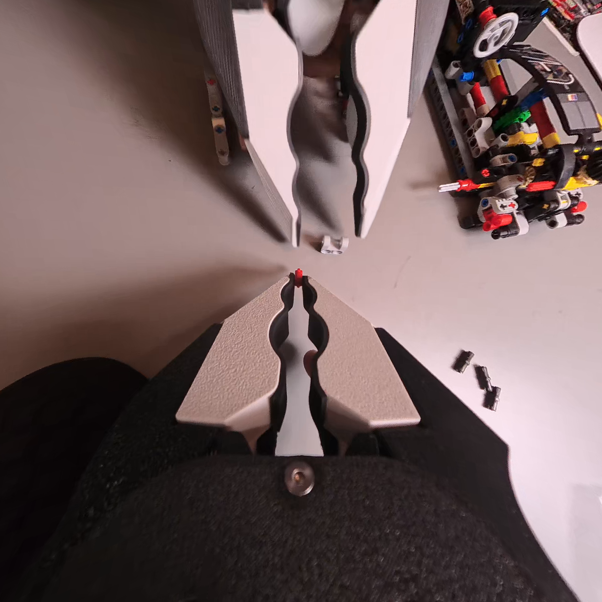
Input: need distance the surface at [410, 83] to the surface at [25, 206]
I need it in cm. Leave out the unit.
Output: 22.8
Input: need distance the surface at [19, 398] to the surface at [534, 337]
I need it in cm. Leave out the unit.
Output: 31.8
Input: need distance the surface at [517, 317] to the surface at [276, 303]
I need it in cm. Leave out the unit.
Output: 18.8
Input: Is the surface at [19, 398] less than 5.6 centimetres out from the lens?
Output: no
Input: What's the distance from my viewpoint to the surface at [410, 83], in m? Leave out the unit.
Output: 0.113
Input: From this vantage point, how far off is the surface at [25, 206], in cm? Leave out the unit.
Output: 15.7
